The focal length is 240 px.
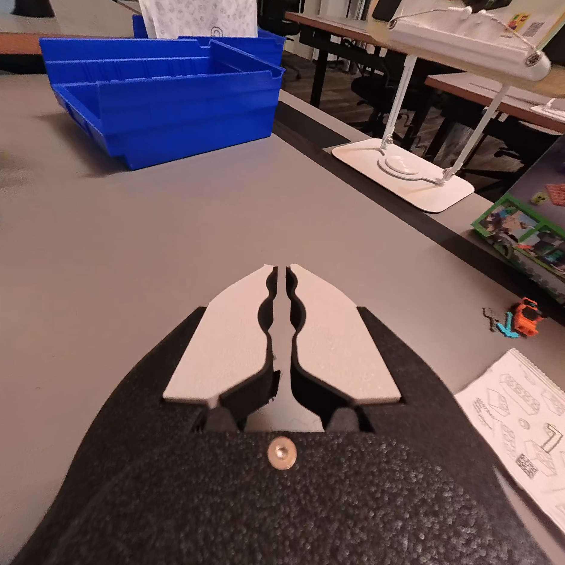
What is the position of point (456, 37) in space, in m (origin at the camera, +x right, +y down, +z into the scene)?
(0.208, -0.292, 0.289)

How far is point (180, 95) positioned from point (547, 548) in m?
0.524

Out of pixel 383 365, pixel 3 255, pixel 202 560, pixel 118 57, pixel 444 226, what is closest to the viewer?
pixel 202 560

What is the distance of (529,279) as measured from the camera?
29.6cm

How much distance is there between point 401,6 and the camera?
13.20 inches

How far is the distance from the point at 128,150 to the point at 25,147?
17.0cm

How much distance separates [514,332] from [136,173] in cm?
49.1

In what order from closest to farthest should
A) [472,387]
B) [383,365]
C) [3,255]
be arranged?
[383,365] < [472,387] < [3,255]

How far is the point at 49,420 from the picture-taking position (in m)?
0.155

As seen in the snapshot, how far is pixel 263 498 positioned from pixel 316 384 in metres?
0.029

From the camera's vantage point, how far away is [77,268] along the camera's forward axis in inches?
9.02

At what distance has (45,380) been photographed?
0.553 ft

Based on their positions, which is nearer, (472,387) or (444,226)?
(472,387)

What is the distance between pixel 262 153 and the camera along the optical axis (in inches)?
16.67

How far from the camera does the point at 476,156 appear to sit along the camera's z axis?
2.419 meters

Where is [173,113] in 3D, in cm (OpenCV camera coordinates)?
(-14.5, -22.6, 32.5)

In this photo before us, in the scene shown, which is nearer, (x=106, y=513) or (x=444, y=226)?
(x=106, y=513)

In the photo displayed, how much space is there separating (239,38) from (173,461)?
0.741 metres

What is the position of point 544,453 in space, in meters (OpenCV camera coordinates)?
(0.186, 0.121, 0.171)

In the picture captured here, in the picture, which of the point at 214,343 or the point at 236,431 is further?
the point at 214,343

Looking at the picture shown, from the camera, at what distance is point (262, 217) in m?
0.312

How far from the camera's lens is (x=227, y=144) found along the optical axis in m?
0.418

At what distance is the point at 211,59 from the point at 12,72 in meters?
0.453
